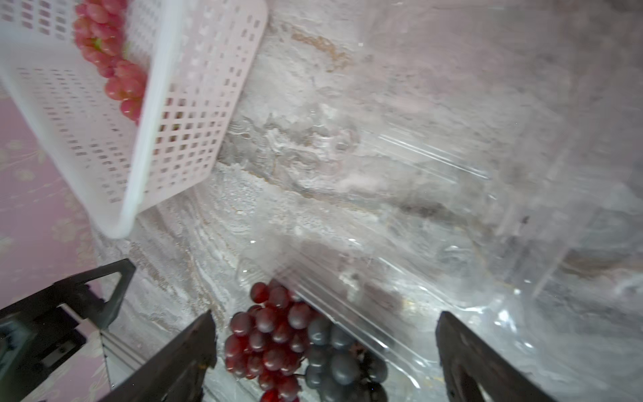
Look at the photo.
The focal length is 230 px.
Of the two, pixel (321, 350) and pixel (328, 275), the one nearest the camera is pixel (321, 350).
From the viewpoint of this photo, pixel (374, 61) is 7.1 inches away.
Taking depth into account, pixel (125, 344) and pixel (318, 54) are 26.6 inches apart.
In this image, the depth of pixel (194, 81) is roughly 6.8 inches.
